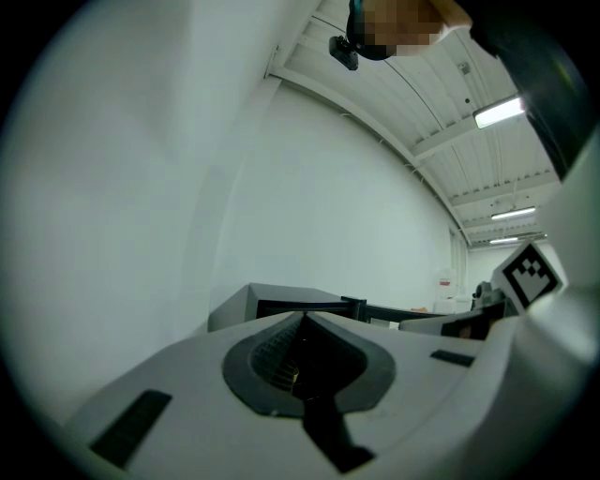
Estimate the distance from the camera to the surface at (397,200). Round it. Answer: The surface at (397,200) has a depth from the camera of 129 centimeters.
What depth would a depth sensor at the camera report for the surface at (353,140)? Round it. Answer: The z-distance from the camera to the surface at (353,140) is 111 centimeters.
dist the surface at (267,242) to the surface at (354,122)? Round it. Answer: distance from the surface at (267,242) to the surface at (354,122) is roughly 149 centimeters
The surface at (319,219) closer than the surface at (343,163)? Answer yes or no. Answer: yes
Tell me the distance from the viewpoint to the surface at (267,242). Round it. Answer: From the viewpoint of this photo, the surface at (267,242) is 72 centimeters away.
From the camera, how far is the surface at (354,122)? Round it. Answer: The range from the camera to the surface at (354,122) is 116 centimeters.
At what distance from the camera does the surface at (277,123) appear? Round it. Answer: From where the picture was taken, the surface at (277,123) is about 80 centimeters away.
